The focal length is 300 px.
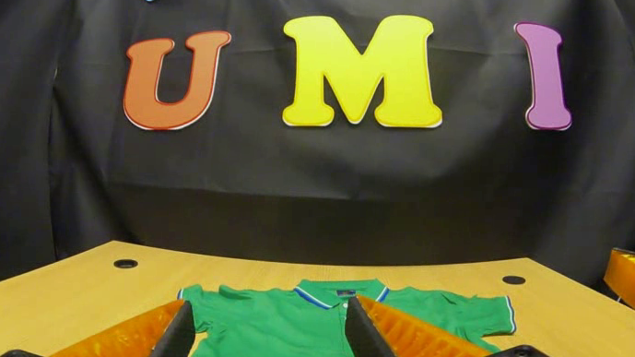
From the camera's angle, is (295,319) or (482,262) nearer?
(295,319)

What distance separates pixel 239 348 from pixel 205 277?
282 mm

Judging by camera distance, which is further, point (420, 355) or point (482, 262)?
point (482, 262)

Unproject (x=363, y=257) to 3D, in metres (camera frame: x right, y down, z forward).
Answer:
(0.116, 0.217, 0.690)

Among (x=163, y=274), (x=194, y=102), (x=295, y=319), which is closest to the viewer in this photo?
(x=295, y=319)

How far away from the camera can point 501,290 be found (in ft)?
1.525

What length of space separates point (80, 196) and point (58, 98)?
1.118 ft

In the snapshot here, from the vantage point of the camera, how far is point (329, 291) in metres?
0.499

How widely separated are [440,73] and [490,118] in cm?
17.3

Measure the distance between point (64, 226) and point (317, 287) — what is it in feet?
2.356

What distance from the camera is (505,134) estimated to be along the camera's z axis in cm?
60.9

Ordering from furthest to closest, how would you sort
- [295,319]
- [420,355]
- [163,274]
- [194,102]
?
[194,102], [163,274], [295,319], [420,355]

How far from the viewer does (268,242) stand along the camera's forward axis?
684mm

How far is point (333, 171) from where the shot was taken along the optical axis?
0.662 meters

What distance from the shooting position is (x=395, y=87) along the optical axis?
0.643 m

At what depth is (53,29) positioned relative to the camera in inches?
20.01

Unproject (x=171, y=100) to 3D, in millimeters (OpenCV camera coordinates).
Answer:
(-357, -223, 644)

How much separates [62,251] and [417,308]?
91.6cm

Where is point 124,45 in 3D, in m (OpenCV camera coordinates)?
(-0.530, -0.433, 0.625)

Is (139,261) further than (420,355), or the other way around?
(139,261)

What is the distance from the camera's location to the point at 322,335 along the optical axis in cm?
34.7

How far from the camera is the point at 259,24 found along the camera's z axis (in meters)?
0.664

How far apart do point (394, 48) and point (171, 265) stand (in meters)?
0.774
